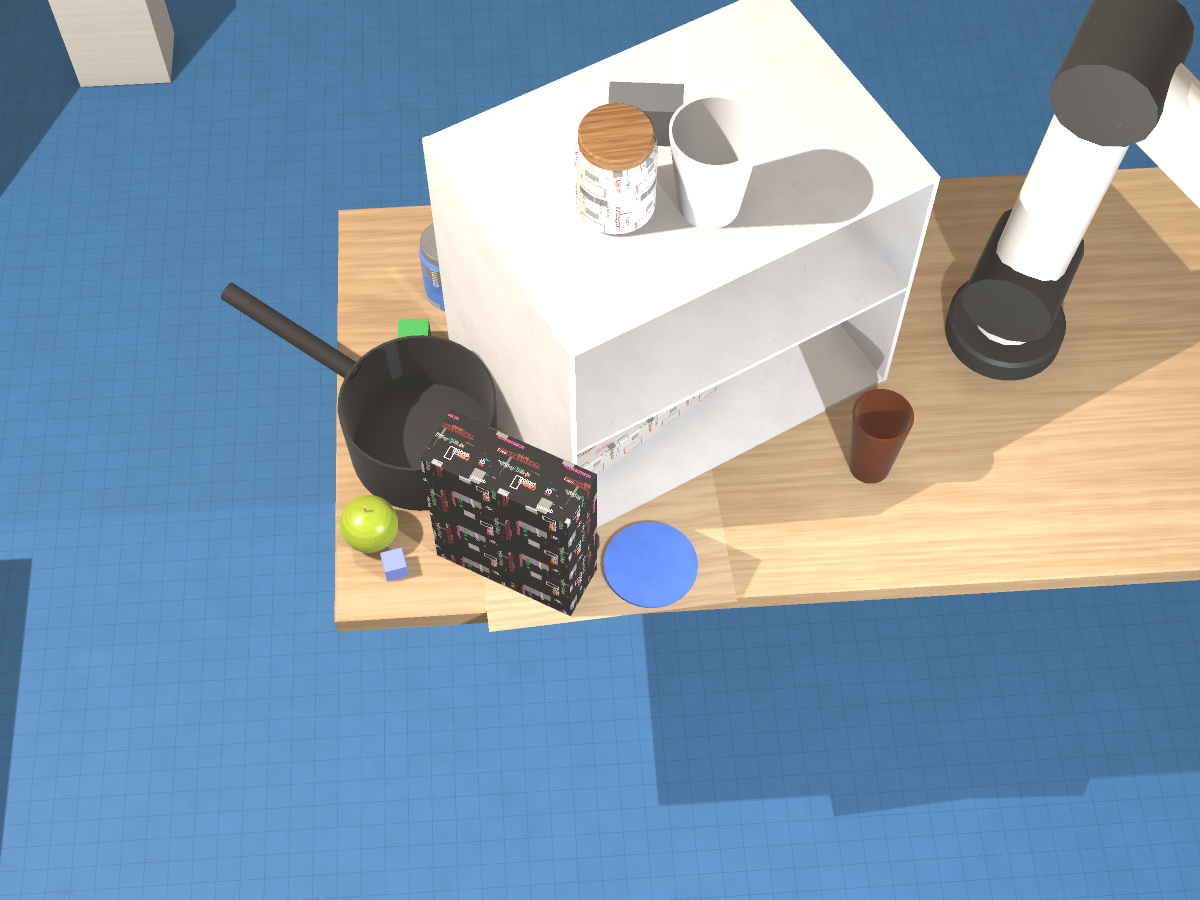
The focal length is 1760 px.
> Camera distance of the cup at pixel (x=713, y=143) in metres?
1.65 meters.
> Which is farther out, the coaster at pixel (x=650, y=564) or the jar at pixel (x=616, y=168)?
The coaster.
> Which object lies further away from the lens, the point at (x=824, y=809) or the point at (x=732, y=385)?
The point at (x=824, y=809).
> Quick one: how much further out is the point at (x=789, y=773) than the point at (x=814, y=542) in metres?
0.53 meters.
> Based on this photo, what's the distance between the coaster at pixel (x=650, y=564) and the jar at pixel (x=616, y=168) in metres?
0.49 meters.
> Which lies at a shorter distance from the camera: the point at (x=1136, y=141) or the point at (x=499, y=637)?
The point at (x=1136, y=141).
